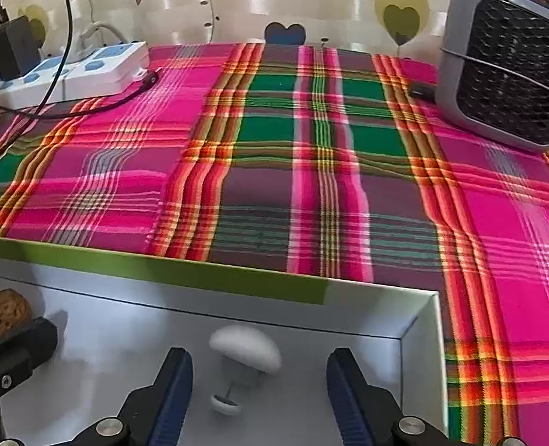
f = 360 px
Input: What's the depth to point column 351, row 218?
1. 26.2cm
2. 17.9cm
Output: 2
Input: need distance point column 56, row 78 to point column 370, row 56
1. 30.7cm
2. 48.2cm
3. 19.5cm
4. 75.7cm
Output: 1
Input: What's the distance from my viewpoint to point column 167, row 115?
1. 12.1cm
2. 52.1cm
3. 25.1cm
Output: 3
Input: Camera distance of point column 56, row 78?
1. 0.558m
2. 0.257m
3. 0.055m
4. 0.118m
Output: 2
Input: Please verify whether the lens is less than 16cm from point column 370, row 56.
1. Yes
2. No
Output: 2
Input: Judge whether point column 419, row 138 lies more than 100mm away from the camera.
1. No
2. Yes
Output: 2
